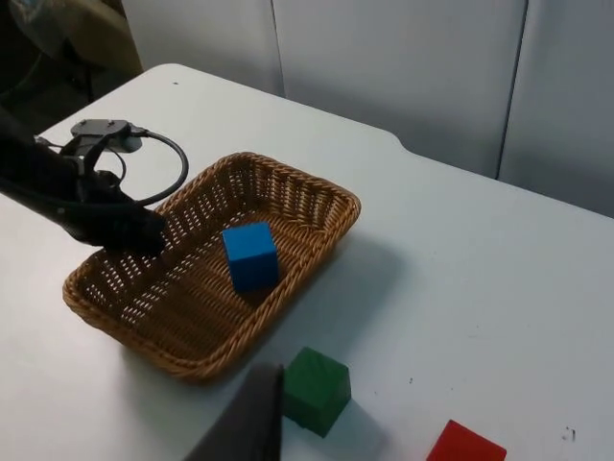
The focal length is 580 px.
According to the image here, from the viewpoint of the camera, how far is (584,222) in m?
0.70

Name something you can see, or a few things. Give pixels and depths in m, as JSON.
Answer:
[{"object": "basket", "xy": [317, 202], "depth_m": 0.699}]

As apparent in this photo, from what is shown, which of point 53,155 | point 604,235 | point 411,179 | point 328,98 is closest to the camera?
point 53,155

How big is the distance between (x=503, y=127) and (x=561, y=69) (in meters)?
0.12

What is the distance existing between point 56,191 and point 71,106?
87.13 inches

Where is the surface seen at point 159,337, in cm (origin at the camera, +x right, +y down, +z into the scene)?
(-15.4, 9.5, 61.7)

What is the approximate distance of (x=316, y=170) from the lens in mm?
815

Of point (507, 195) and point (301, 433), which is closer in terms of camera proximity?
point (301, 433)

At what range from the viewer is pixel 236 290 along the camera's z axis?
0.65m

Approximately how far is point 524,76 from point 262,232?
38.7cm

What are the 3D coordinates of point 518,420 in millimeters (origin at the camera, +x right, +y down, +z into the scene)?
(190, 155, 529)

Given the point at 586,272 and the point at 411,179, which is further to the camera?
the point at 411,179

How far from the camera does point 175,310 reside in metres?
0.64

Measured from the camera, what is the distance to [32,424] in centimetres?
56.5

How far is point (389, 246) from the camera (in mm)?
697

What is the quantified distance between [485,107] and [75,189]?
0.54 m

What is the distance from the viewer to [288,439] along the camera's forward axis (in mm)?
533

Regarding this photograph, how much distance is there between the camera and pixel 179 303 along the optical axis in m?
0.65
